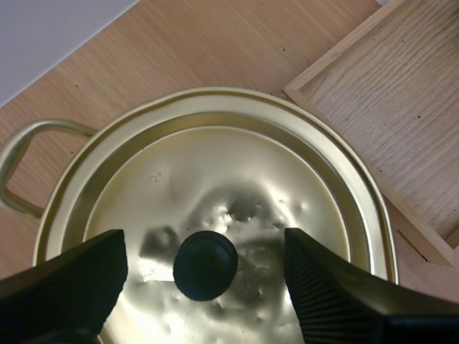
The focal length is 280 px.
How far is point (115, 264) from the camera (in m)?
0.109
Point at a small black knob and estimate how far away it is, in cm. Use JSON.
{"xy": [206, 259], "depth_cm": 10.4}
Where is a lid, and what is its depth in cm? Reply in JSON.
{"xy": [233, 163], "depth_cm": 14.0}
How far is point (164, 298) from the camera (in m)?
0.127
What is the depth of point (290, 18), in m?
0.230
